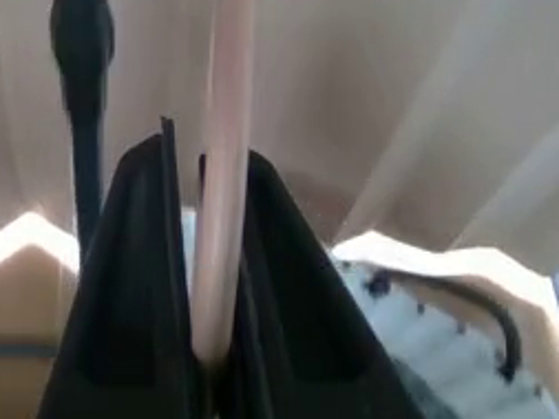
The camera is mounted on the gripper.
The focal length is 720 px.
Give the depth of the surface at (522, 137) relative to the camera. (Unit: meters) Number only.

1.059

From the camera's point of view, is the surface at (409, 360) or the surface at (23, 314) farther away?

surface at (23, 314)

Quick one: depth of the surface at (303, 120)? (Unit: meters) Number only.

0.929

